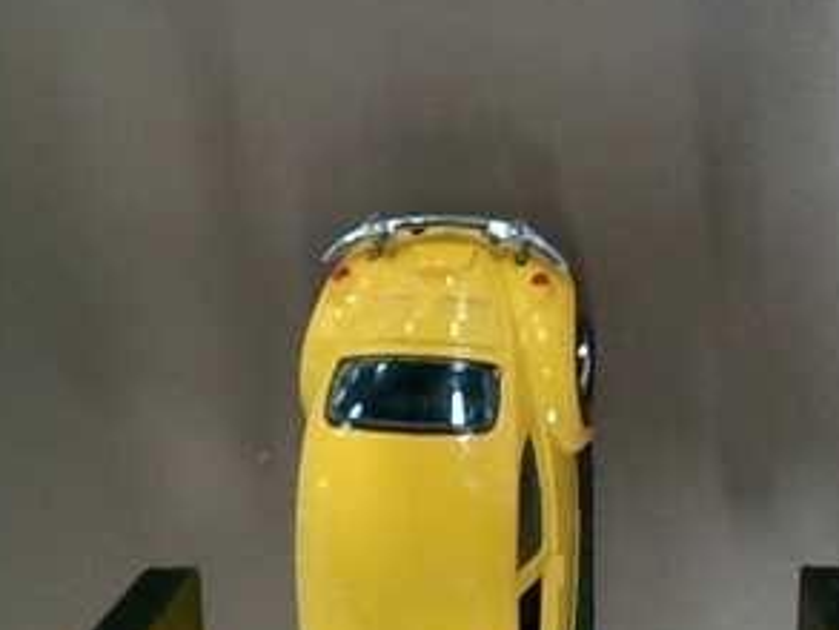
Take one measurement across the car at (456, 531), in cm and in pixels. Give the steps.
Physical size ≈ 4.8 cm
Edges: (295, 534), (590, 529)
Apparent size = √((590 − 295)² + (534 − 529)²) = 295 px
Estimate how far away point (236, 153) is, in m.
0.194
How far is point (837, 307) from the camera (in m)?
0.182
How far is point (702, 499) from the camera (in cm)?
19.1
